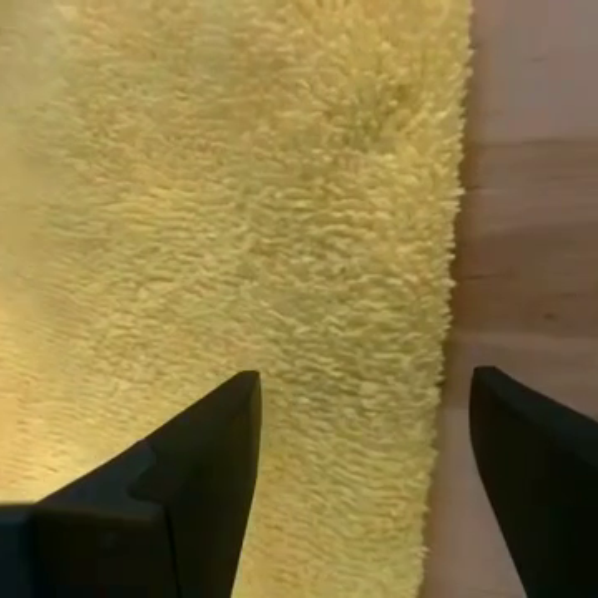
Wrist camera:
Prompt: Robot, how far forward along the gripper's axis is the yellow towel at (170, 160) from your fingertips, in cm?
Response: 2.9

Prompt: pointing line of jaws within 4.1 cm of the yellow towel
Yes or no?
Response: No.

